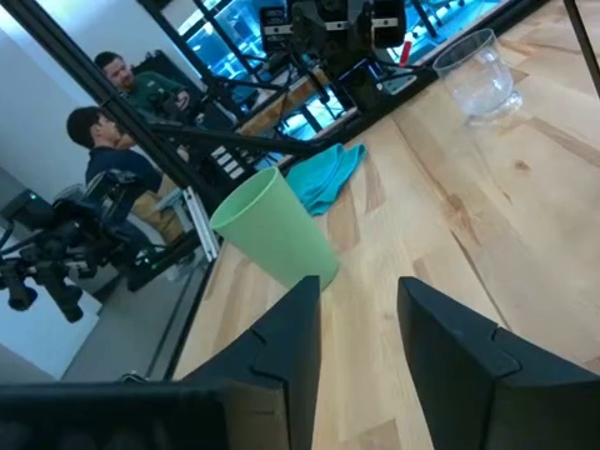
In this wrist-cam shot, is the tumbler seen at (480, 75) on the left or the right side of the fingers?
Right

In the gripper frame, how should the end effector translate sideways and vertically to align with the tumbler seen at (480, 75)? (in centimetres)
Right 15.3 centimetres, up 5.2 centimetres

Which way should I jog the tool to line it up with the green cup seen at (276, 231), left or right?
Left

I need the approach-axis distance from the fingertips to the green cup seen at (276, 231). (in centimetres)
~25.9 centimetres

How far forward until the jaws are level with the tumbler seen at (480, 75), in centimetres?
~38.2 centimetres

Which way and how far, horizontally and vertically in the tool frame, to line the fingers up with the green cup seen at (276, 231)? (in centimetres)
Left 6.2 centimetres, down 8.4 centimetres

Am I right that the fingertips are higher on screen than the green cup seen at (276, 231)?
No

